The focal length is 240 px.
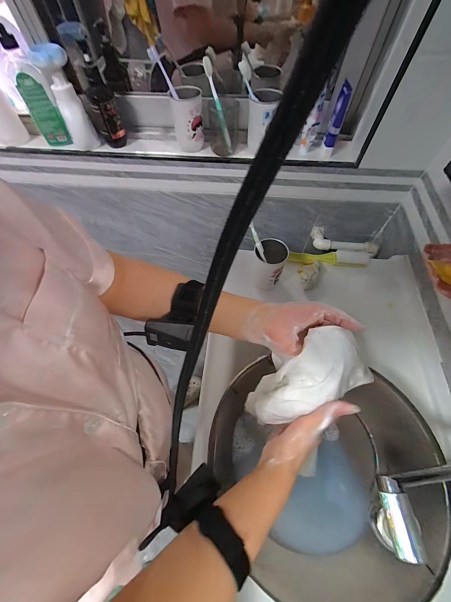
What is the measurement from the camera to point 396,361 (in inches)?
21.19

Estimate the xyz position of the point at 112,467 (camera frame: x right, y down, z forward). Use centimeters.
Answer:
(-11.0, 16.1, 23.4)

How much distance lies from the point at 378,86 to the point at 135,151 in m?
0.59

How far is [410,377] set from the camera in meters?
0.52

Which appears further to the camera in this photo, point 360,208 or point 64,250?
point 360,208

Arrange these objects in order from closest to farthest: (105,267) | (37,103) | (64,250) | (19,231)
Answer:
(19,231) < (64,250) < (105,267) < (37,103)

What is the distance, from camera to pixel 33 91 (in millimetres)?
563

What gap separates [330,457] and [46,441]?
0.55 m

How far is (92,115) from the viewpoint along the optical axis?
2.035 ft

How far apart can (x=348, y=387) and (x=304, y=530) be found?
0.34m

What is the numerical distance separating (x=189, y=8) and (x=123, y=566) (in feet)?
5.15

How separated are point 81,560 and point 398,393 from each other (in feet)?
1.50

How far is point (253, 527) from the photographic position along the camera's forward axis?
249 mm

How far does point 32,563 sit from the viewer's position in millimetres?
145

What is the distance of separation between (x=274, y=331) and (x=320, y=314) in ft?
0.21

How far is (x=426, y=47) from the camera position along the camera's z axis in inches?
17.48

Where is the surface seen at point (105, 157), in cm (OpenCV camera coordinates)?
(-33.0, -39.6, 66.4)

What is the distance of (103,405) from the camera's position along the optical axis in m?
0.24

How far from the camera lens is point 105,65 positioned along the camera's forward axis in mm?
631

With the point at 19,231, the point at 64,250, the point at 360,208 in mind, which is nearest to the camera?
the point at 19,231

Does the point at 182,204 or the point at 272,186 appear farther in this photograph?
the point at 182,204

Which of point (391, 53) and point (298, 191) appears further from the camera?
point (298, 191)

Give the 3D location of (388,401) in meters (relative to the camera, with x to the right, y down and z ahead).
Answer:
(0.273, 0.168, 0.404)
